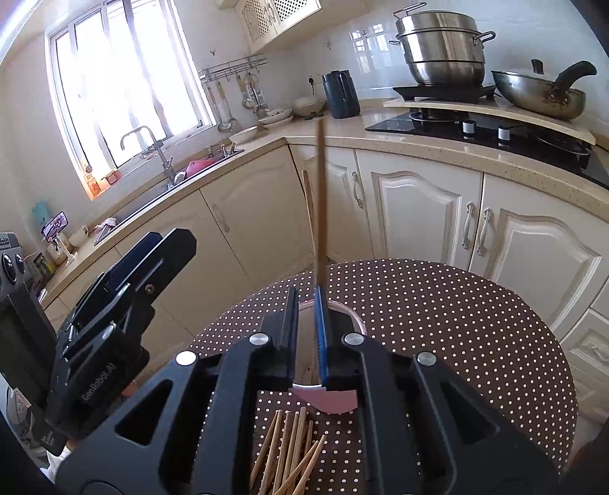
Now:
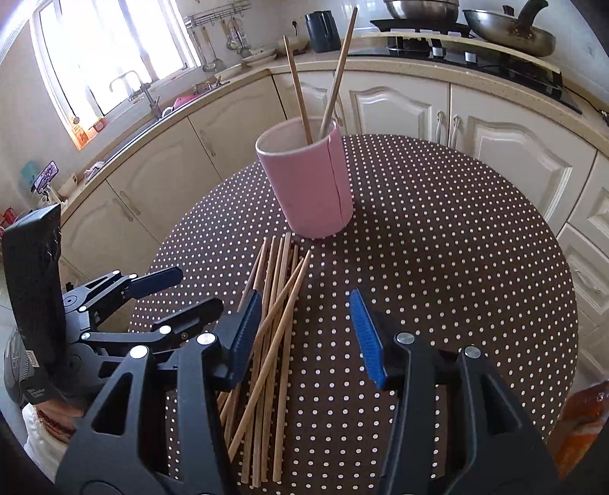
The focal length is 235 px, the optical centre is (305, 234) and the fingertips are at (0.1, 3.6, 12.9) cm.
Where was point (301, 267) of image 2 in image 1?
[314, 451]
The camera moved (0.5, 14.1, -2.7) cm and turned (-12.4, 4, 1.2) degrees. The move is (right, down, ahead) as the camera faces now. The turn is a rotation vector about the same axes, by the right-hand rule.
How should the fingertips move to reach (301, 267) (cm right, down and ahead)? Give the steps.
Match in image 1: (314, 451)
Lens distortion: too large to triangulate
Estimated depth ≈ 22.9 cm
Right of the camera = (x - centre x) · depth / focal length = (301 - 305) · 22.9 / 235 = -0.4 cm
Down from the camera = (y - centre y) · depth / focal length = (267 - 234) · 22.9 / 235 = 3.2 cm
From the fingertips = (right, down, depth) - fingertips = (-0.4, 3.2, 22.9) - (0.1, 3.6, 12.9) = (-0.5, -0.4, 10.0) cm
Would closing now pinch that exact spot? no
